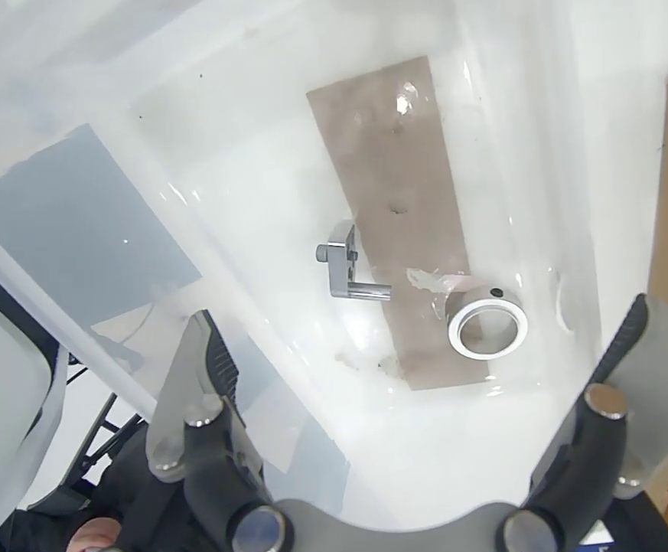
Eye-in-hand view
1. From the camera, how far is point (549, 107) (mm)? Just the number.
154
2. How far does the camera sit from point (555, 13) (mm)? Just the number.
135
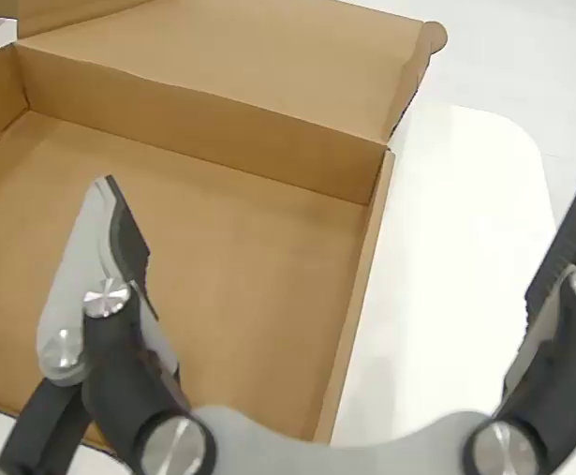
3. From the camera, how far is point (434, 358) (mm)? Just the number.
307
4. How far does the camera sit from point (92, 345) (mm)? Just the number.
86
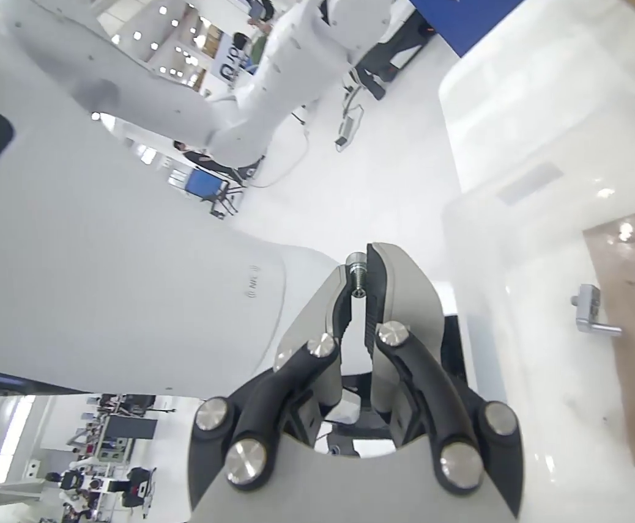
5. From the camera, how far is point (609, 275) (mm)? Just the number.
242
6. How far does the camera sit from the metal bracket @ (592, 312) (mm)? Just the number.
237
